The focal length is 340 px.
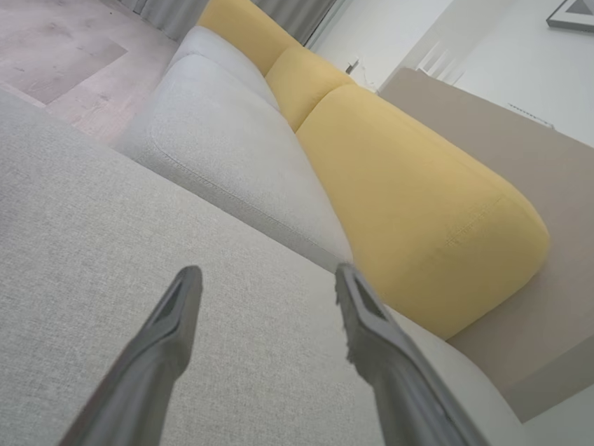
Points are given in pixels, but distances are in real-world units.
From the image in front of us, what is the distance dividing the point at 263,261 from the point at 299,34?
142.49 inches

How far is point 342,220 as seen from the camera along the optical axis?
102.7 cm

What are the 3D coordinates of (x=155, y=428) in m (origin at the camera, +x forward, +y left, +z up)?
(0.065, 0.029, -0.042)

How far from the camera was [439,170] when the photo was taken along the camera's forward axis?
86.0cm

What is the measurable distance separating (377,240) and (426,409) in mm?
835

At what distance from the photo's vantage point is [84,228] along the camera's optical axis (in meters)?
0.268

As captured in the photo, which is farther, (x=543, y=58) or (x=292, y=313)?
(x=543, y=58)

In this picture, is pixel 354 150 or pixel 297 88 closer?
pixel 354 150

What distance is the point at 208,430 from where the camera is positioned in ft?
0.692

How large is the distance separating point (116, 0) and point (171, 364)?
3839 millimetres

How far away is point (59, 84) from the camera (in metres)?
1.204

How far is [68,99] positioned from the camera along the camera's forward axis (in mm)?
1170

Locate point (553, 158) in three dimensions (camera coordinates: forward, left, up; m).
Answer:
(0.990, -0.699, 0.176)

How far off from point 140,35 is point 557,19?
257.8cm

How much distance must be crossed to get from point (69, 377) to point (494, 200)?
792mm

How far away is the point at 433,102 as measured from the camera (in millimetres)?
1515

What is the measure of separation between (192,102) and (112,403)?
86.0cm

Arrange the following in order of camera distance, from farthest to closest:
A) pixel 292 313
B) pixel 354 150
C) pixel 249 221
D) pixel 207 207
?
1. pixel 354 150
2. pixel 249 221
3. pixel 207 207
4. pixel 292 313

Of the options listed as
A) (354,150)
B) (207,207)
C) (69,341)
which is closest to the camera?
(69,341)

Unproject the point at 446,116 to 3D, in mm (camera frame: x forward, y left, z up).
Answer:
(1409, -580, 412)

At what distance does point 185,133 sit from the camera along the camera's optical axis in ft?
2.147

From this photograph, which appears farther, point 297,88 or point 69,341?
point 297,88

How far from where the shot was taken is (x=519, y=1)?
1832 millimetres
